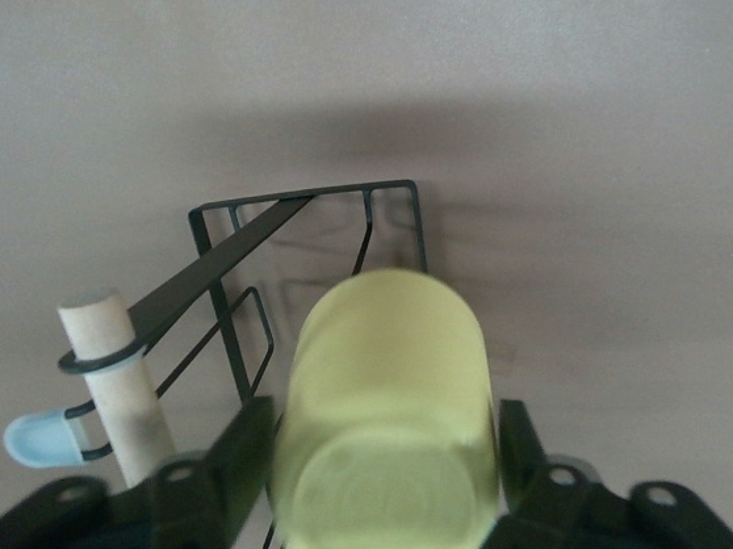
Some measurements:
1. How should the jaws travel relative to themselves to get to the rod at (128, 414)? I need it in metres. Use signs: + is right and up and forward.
(-0.064, 0.019, -0.034)
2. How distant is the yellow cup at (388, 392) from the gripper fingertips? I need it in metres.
0.044
